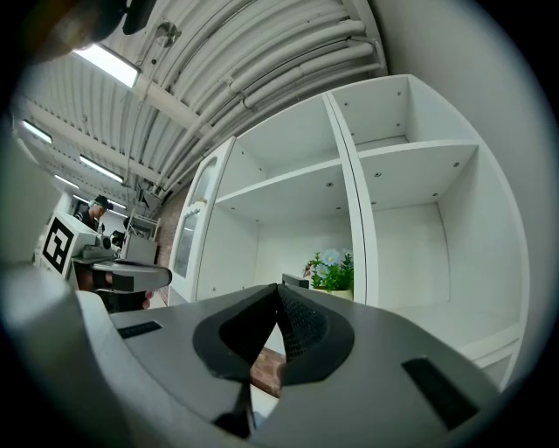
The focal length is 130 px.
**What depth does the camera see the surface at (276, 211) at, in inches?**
Roughly 17.1 in.

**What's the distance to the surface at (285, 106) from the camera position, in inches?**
34.3 in.

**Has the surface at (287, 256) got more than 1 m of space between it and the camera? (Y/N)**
N

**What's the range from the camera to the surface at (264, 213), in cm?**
45.6 cm, roughly.

